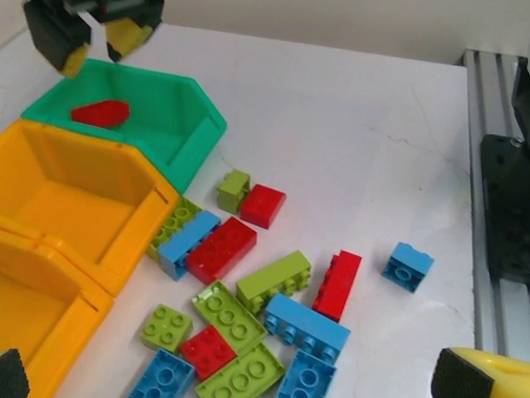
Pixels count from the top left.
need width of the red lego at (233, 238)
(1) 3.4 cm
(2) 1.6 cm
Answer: (1) 3.4 cm
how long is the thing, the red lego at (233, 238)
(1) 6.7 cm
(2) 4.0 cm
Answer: (1) 6.7 cm
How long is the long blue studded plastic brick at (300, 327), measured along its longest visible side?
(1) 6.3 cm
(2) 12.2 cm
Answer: (1) 6.3 cm
